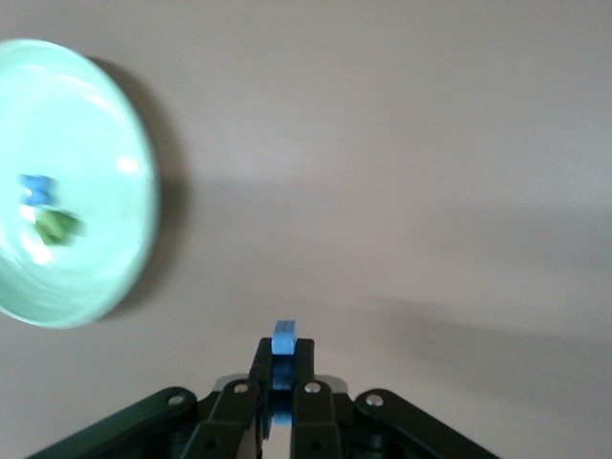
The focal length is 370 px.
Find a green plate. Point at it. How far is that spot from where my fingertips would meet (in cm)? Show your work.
Where the fingertips would meet: pixel (285, 373), depth ≈ 16.4 cm
Green plate: pixel (71, 129), depth ≈ 26.6 cm
Ahead = object depth - fingertip depth = 26.6 - 16.4 = 10.2 cm
Right of the fingertips ≈ -16.2 cm
Down from the fingertips ≈ -13.8 cm
Distance = sqrt(ahead^2 + right^2 + down^2) = sqrt(10.2^2 + (-16.2)^2 + (-13.8)^2) = 23.6 cm
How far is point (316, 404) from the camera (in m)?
0.11
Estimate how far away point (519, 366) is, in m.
0.21
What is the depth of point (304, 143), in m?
0.23
